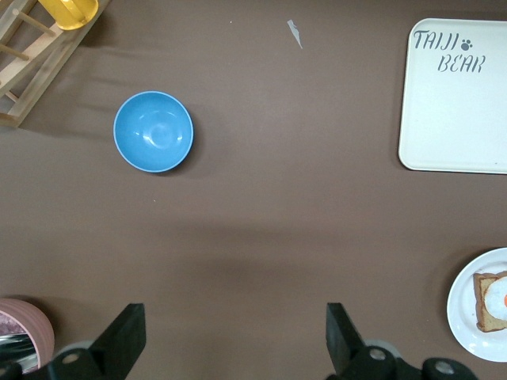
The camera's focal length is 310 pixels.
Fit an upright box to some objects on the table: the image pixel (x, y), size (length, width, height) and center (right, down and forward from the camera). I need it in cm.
1. blue bowl: [153, 131], [13.3, 12.8, 4.6], [-17.1, -10.0, 54.3] cm

